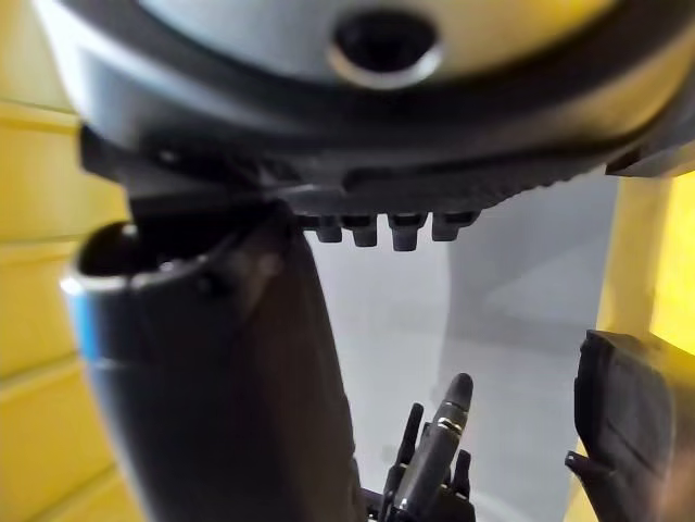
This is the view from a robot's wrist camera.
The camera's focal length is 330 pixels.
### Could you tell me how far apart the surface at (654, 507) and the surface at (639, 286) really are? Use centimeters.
My estimate is 6.9 cm.

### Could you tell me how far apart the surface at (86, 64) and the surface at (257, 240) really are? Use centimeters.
My estimate is 3.0 cm.

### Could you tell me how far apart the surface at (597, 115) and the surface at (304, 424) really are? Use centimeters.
My estimate is 6.9 cm.

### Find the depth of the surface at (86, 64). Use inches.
Around 1.6 in.

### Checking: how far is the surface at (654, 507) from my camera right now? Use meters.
Roughly 0.098 m from the viewpoint.

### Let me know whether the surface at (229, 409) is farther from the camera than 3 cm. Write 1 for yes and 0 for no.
1

